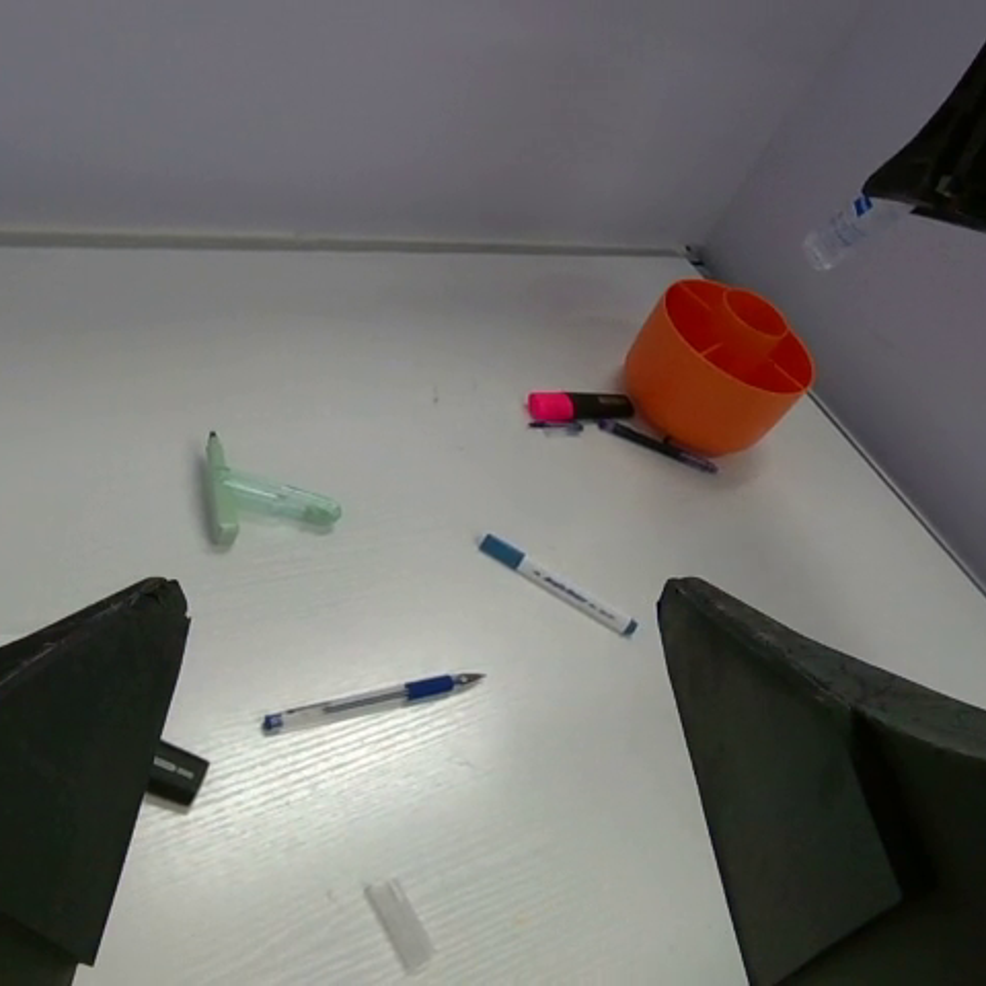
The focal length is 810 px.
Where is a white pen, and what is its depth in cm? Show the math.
Location: (494, 545)
Opposite edges: (482, 539), (633, 631)
Size in pixels = √((633 - 482)² + (631 - 539)²) = 177 px
Actual size ≈ 12.3 cm
Depth = focal length · actual size / size in pixels = 810 · 12.3 / 177 = 56.3 cm
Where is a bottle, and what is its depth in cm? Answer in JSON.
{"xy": [867, 216], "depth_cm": 56.3}
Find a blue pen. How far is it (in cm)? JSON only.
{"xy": [407, 693], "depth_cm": 46.8}
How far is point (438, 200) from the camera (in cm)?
79.7
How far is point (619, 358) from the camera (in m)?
0.782
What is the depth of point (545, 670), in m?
0.518
